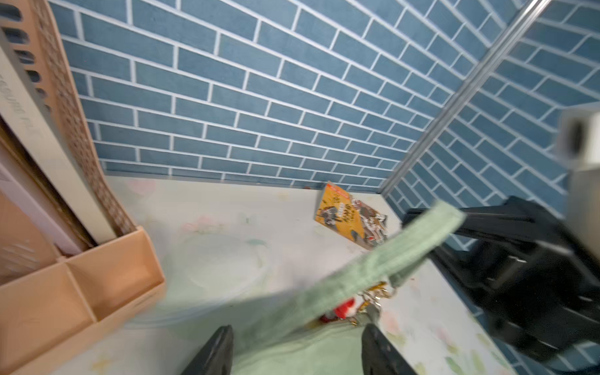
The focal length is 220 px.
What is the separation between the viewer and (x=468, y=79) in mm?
682

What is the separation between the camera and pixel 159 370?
0.886ft

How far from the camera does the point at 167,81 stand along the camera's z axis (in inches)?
15.30

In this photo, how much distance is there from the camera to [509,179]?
0.602 metres

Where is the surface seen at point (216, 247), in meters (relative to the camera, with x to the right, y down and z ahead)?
(-0.164, 0.113, 0.428)

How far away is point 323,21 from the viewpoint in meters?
0.435

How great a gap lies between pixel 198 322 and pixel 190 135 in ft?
1.104

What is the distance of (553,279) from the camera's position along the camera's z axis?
12.1 cm

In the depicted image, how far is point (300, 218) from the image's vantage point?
586 millimetres

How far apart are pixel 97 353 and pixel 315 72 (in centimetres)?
56.3

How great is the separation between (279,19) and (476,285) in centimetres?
44.8

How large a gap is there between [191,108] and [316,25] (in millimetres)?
279

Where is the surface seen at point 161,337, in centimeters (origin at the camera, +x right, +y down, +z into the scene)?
(-19.4, 19.7, 29.5)

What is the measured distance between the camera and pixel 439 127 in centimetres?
74.7

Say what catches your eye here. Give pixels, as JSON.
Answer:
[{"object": "small red decoration", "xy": [343, 309]}]

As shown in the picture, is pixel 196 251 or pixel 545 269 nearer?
pixel 545 269

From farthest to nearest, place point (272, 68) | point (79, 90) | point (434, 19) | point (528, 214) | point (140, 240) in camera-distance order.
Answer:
point (434, 19) → point (272, 68) → point (79, 90) → point (140, 240) → point (528, 214)

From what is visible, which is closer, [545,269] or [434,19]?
[545,269]
